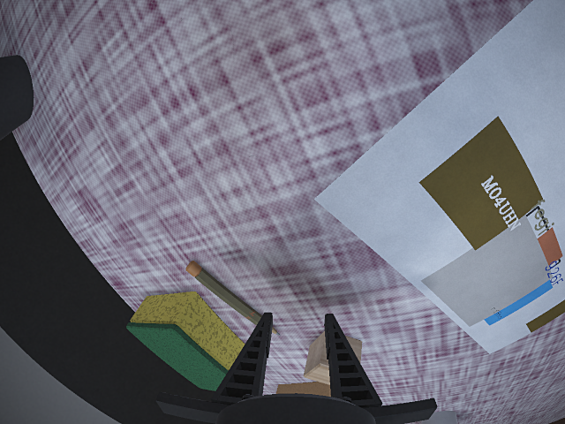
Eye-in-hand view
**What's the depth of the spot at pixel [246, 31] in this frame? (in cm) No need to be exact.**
around 10 centimeters

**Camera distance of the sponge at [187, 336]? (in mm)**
around 177 millimeters

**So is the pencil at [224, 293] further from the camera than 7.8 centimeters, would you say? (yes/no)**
yes

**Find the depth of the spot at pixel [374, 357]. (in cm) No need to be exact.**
around 20 centimeters

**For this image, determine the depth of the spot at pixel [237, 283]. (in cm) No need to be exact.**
around 18 centimeters

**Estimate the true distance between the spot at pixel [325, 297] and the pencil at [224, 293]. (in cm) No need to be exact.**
around 7 centimeters

